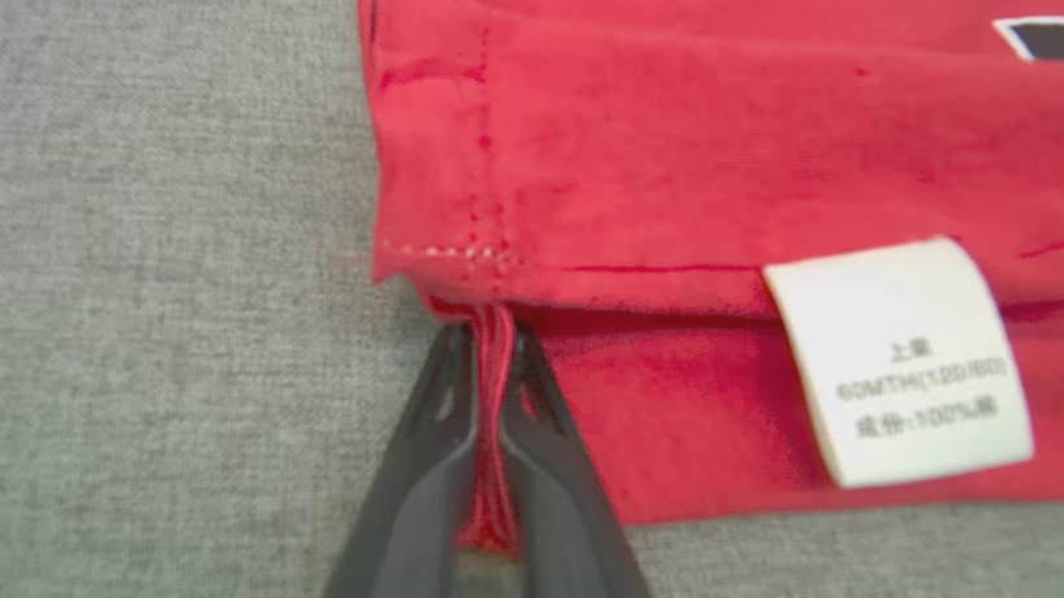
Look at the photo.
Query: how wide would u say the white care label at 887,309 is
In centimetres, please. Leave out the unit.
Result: 2.7
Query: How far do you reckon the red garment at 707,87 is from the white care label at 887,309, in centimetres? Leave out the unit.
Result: 4.4
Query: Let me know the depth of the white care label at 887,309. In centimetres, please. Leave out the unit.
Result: 8.6
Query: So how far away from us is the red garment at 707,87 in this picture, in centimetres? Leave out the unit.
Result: 10.3
